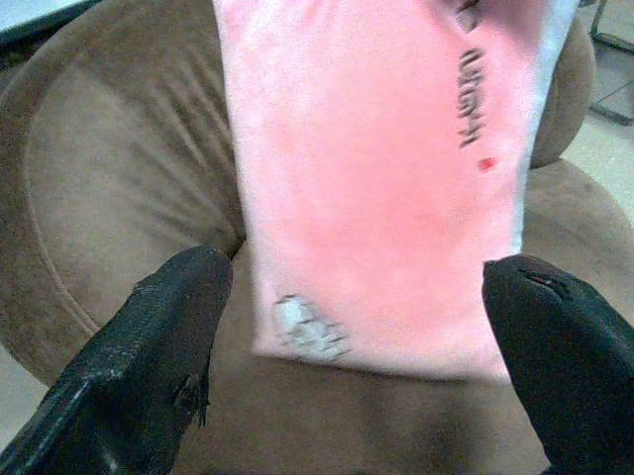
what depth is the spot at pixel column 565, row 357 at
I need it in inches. Approximately 2.9 in.
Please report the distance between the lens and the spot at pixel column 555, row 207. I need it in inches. Approximately 24.2 in.
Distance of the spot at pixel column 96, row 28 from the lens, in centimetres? Approximately 53.7 cm.
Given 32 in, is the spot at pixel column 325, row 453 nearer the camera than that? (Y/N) Y.
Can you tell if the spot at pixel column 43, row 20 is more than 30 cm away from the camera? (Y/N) Y.
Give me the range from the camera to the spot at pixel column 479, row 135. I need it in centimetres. Approximately 33.2 cm.
